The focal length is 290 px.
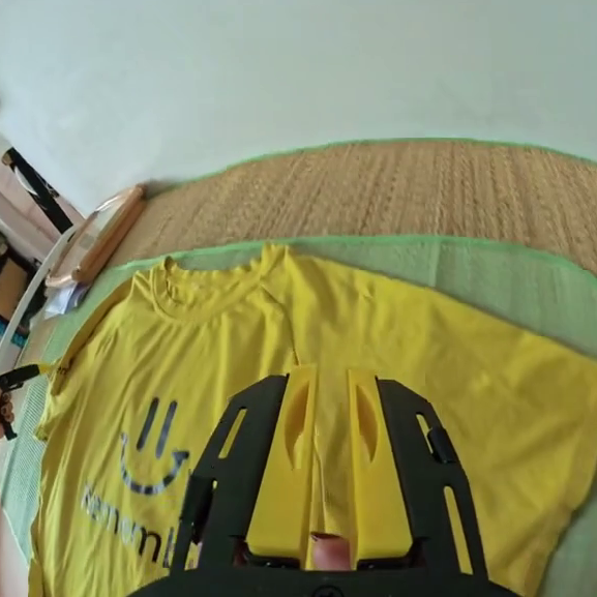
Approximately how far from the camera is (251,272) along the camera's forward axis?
1.532ft

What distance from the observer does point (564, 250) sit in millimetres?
287

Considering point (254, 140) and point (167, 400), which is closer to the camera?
point (167, 400)

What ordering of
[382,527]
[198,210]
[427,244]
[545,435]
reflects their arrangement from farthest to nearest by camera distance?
[198,210], [427,244], [545,435], [382,527]

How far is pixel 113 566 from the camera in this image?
25.7cm

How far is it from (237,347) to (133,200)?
2.768 ft

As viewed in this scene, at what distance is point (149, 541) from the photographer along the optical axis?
26.5 centimetres

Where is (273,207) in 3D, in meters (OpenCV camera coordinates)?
(-0.049, -0.179, 0.566)

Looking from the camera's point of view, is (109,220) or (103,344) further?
(109,220)

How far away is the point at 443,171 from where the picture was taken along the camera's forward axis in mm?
456

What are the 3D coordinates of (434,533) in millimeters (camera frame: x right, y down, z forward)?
(31, 52, 46)

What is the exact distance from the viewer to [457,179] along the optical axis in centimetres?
43.1

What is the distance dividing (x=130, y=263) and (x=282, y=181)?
1.498ft

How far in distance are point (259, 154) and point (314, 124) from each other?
0.594 ft

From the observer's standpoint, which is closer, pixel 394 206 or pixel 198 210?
pixel 394 206

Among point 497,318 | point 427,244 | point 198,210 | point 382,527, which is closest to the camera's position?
point 382,527

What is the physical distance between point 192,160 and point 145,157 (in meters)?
0.210

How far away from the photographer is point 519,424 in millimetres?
196

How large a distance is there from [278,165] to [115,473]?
0.707 m

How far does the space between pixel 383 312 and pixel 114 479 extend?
1.567 ft

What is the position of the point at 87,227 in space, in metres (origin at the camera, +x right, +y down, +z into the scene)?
(-0.892, -0.358, 1.076)

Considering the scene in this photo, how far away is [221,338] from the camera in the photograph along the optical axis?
1.358 ft

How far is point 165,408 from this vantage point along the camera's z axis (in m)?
0.388
